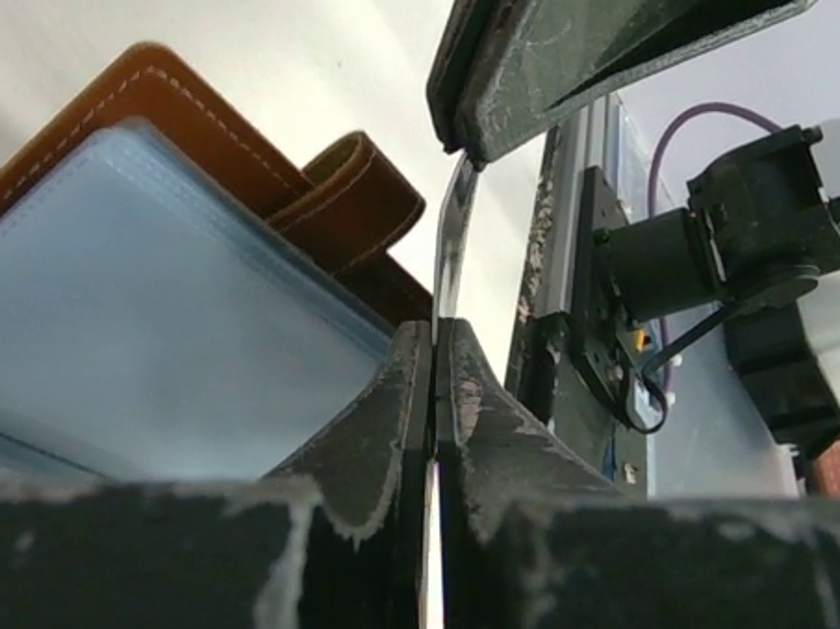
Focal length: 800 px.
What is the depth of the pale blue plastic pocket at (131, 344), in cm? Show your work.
True size ≈ 6.2 cm
Edge pixels: (43, 452), (244, 209)
Apparent size = √((244 - 43)² + (452 - 209)²) = 315 px
Depth = focal length · true size / apparent size = 800 · 6.2 / 315 = 15.7 cm
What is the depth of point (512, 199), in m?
0.445
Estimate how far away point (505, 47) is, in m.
0.130
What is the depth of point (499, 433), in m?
0.088
